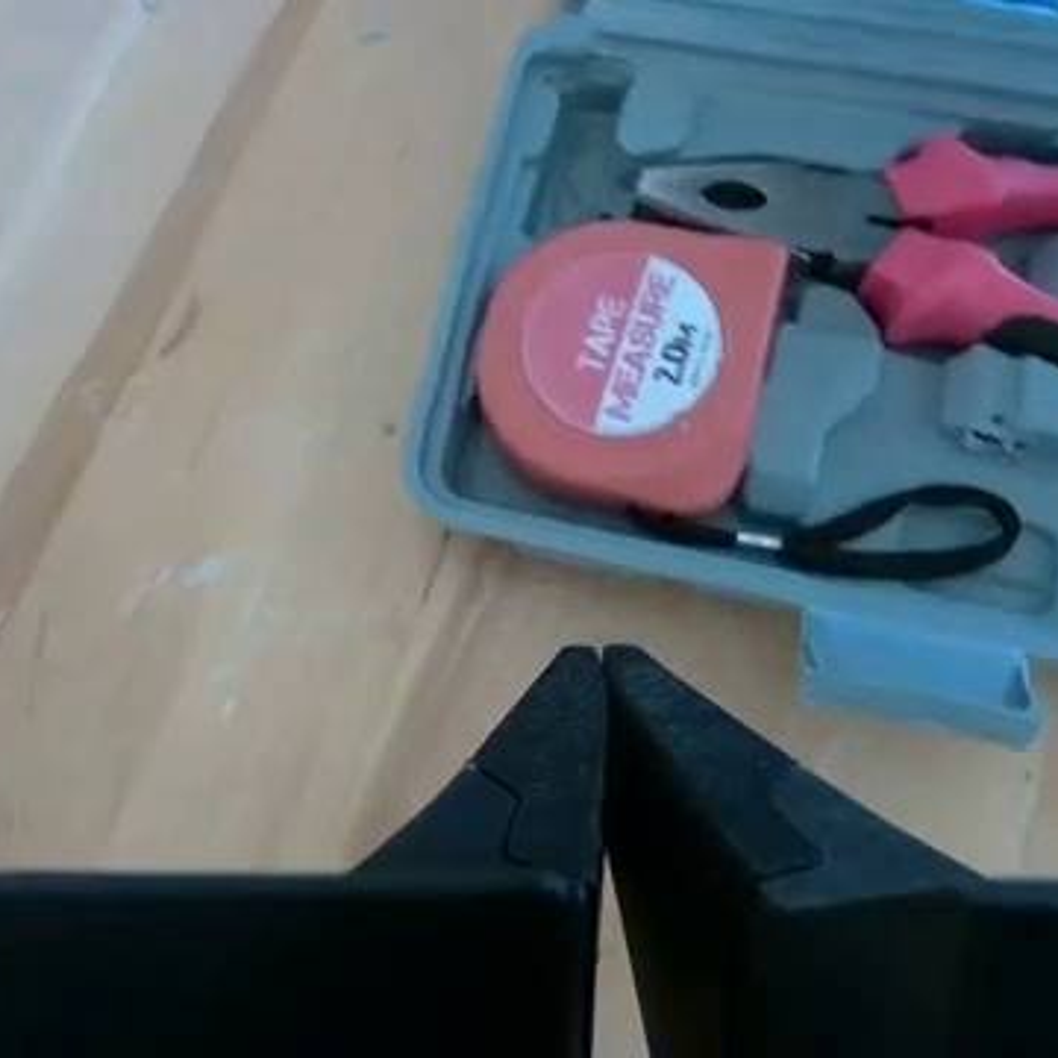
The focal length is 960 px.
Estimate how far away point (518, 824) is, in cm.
6.6
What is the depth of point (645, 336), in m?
0.20
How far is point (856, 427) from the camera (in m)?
0.21
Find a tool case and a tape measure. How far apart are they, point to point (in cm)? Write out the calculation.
Tool case: at (821, 83), depth ≈ 21.6 cm
Tape measure: at (633, 318), depth ≈ 20.1 cm
Gap in the image plane ≈ 7.3 cm
Depth gap = 21.6 - 20.1 = 1.5 cm
Total distance = sqrt(gap in the image plane^2 + depth gap^2) = sqrt(7.3^2 + 1.5^2) = 7.5 cm
